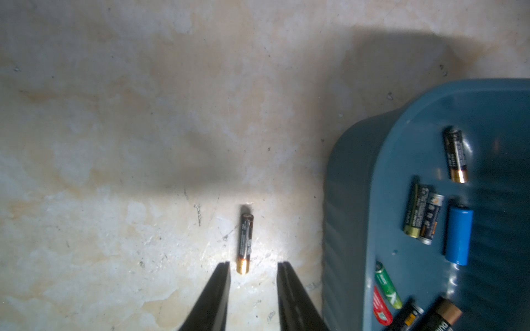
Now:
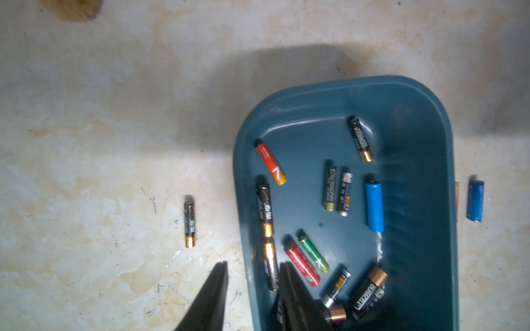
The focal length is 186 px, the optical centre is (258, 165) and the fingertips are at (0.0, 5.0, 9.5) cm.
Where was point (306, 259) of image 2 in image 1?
[379, 292]
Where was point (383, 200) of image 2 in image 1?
[471, 229]
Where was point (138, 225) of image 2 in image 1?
[175, 240]
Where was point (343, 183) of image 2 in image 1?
[432, 206]
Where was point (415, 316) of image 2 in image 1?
out of view
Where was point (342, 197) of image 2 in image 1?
[428, 222]
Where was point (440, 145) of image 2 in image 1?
out of view
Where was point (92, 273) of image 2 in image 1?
[104, 301]
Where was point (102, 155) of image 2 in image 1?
[133, 141]
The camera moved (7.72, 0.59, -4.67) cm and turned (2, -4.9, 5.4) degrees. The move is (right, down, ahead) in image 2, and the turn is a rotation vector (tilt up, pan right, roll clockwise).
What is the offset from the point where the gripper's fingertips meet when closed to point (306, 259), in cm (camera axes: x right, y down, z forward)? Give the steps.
In image 1: (379, 292)
Lens distortion: small
Without the rotation = (379, 292) rotated by (-2, 4.9, -5.4) degrees = (420, 297)
Parallax in x = 420 − 306 = 114 px
Pixels from centre = 420 − 258 = 162 px
Depth = (focal length × move right − pixels from centre × move ahead) ÷ parallax = (186 × 7.72 − 162 × (-4.67)) ÷ 114 = (1435.92 − (-756.54)) ÷ 114 = 2192.46 ÷ 114 = 19.2 cm
Right of the camera ≈ 5.1 cm
Down from the camera ≈ 9.1 cm
From the fingertips = (right, down, depth) − fingertips = (5.1, 9.1, 19.2) − (0.0, 5.0, 9.5) = (5.1, 4.1, 9.7) cm
Between the fingers? no
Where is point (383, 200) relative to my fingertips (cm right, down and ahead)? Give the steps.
In image 1: (471, 229)
Lens distortion: small
Without the rotation = (471, 229) rotated by (-2, 4.9, -5.4) degrees = (521, 220)
Parallax in x = 521 − 383 = 138 px
Pixels from centre = 521 − 258 = 263 px
Depth = (focal length × move right − pixels from centre × move ahead) ÷ parallax = (186 × 7.72 − 263 × (-4.67)) ÷ 138 = (1435.92 − (-1228.21)) ÷ 138 = 2664.13 ÷ 138 = 19.3 cm
Right of the camera ≈ 13.0 cm
Down from the camera ≈ 3.3 cm
From the fingertips = (right, down, depth) − fingertips = (13.0, 3.3, 19.3) − (0.0, 5.0, 9.5) = (13.0, -1.7, 9.8) cm
Between the fingers? no
